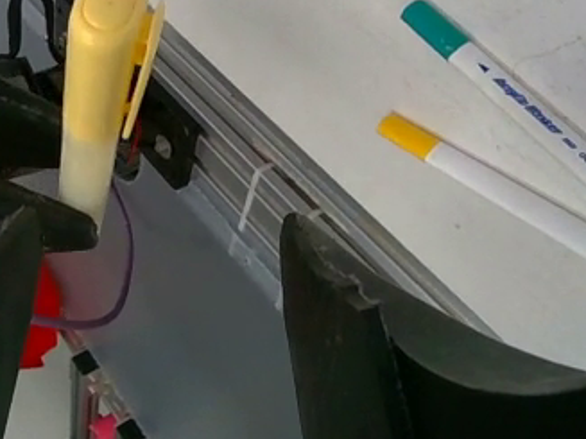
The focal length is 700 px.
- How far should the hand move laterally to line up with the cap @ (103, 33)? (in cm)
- 1.1 centimeters left
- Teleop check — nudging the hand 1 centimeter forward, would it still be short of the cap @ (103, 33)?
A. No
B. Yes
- B
